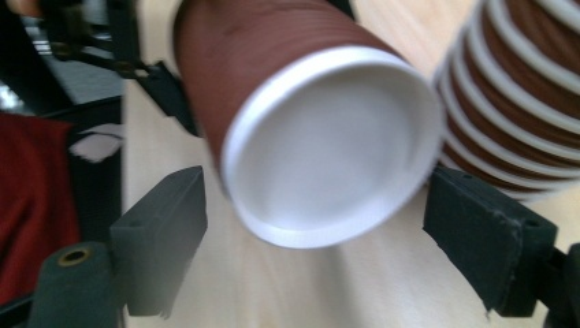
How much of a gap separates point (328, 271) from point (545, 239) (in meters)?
0.113

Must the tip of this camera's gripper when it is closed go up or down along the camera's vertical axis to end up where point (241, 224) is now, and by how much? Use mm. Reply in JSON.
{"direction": "down", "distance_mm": 30}

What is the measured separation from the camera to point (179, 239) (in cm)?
7.4

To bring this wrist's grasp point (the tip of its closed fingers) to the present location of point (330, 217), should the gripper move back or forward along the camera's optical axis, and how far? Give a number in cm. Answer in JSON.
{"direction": "back", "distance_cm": 2.1}

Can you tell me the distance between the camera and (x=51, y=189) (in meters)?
0.254

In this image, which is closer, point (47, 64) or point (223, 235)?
point (223, 235)

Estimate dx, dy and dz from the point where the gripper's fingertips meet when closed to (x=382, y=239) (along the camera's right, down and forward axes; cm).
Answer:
(4.4, 3.7, 5.6)

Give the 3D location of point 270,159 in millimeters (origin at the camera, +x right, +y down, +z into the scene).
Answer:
(-5, -1, 76)

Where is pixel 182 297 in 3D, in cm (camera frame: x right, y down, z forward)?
(-5.8, 7.3, 16.1)

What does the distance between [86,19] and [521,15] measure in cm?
15.1

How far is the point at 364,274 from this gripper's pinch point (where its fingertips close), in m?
0.079

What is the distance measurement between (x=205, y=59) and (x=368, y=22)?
19.4cm

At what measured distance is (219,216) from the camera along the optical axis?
178 mm

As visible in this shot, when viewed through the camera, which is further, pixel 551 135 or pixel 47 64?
pixel 47 64

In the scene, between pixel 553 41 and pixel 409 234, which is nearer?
pixel 553 41

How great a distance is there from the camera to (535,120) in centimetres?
10.6

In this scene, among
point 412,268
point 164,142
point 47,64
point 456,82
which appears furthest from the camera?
point 47,64

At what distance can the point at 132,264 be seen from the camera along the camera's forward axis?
6.2 cm

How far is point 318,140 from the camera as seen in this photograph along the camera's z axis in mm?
78

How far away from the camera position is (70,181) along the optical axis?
26.7 centimetres

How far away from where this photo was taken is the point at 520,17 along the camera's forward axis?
0.312 feet

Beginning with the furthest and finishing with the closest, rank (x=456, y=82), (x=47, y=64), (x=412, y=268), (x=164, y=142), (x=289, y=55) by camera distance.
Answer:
(x=47, y=64) > (x=164, y=142) > (x=412, y=268) > (x=456, y=82) > (x=289, y=55)

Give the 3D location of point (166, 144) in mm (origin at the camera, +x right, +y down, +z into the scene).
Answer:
(-84, -13, 202)

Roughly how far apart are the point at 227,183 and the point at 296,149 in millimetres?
20

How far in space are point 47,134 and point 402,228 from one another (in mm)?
334

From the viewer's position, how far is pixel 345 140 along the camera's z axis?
0.081 m

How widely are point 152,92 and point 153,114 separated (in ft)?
0.312
